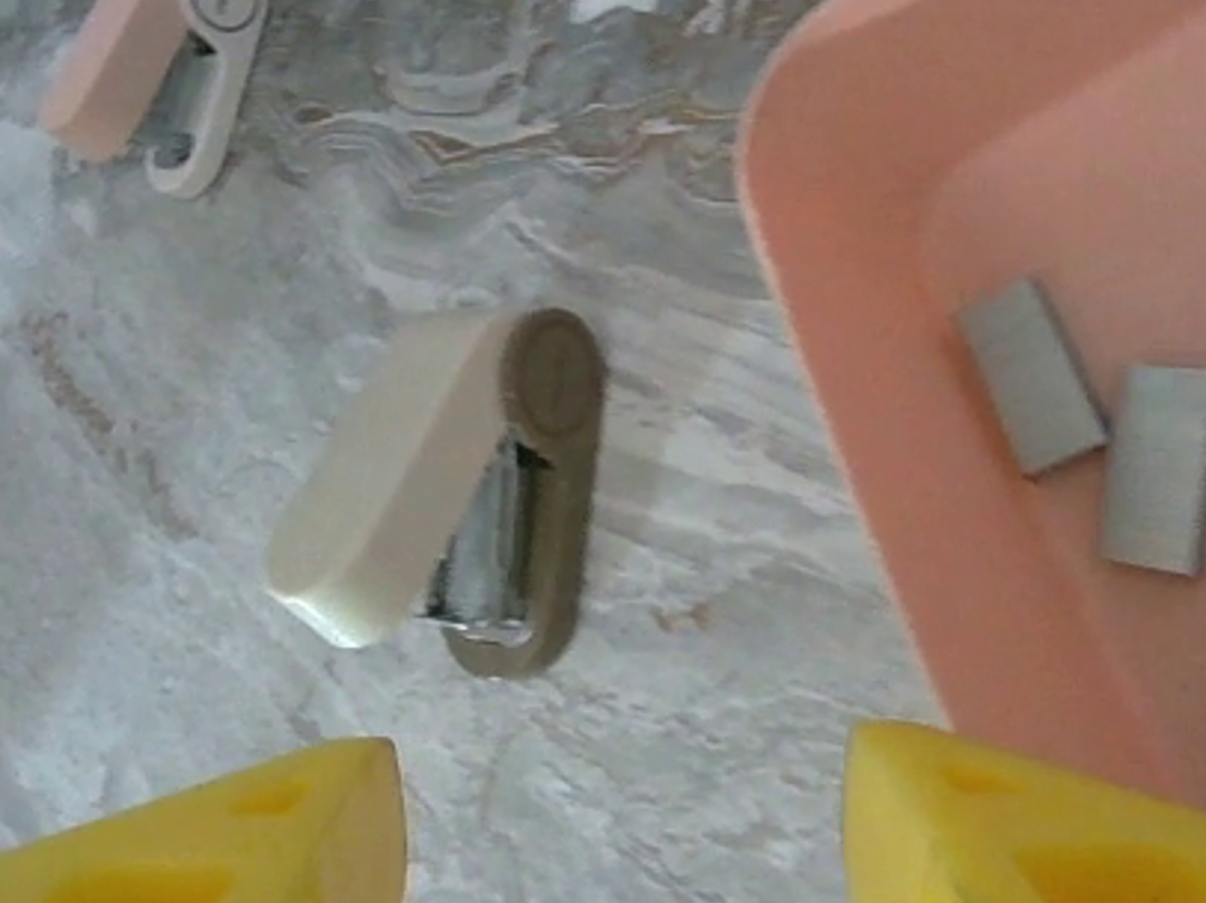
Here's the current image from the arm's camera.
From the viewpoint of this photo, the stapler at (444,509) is 184 mm away.
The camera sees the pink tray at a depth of 164 mm.
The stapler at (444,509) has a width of 49 mm.
